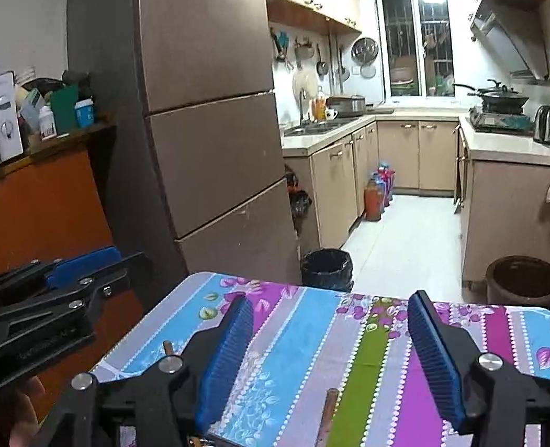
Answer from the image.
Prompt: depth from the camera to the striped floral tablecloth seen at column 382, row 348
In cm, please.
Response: 44.1 centimetres

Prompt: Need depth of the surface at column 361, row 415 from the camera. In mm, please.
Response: 345 millimetres

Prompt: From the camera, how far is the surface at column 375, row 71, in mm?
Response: 2932 millimetres

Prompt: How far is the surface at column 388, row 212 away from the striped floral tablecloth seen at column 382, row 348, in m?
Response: 2.347 metres

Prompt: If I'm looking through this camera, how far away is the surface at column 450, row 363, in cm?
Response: 7.2 centimetres

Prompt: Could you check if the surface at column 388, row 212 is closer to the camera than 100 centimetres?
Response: nope

